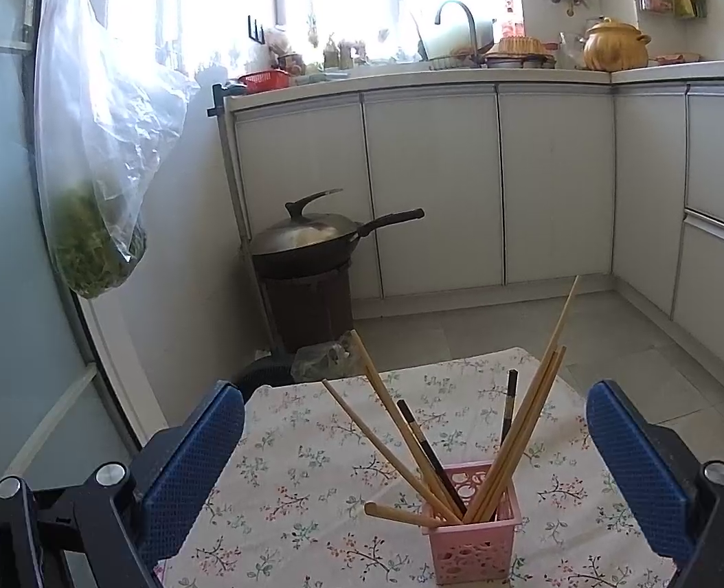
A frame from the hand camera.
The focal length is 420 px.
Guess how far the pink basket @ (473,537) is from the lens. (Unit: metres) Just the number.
0.287

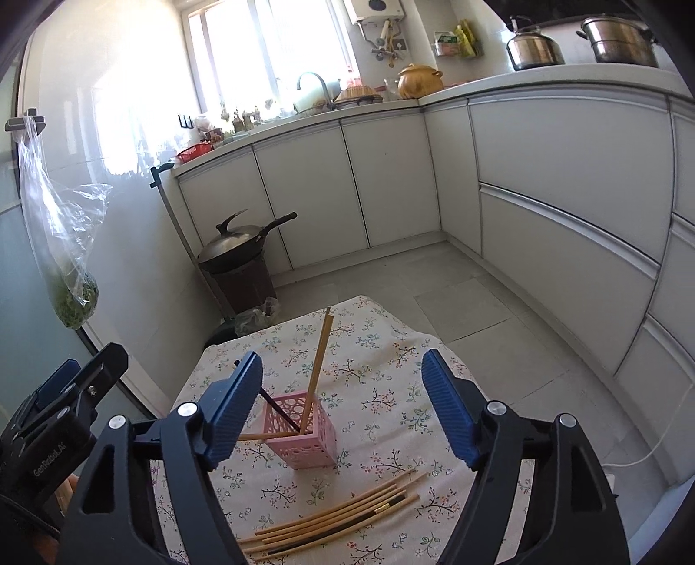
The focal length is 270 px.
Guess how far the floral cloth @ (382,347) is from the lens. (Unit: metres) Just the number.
0.492

